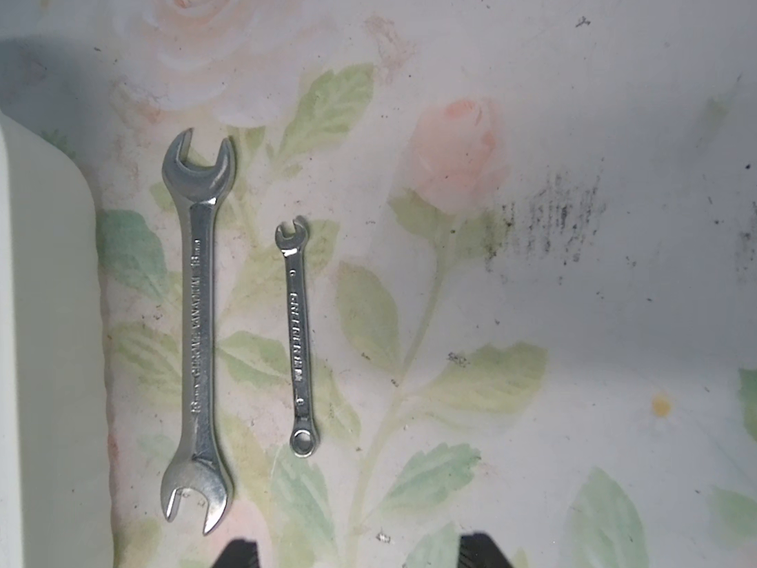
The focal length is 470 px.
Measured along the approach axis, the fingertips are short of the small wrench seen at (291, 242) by 14.0 cm.
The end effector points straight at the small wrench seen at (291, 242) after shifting 2.5 cm left and 0.8 cm up.
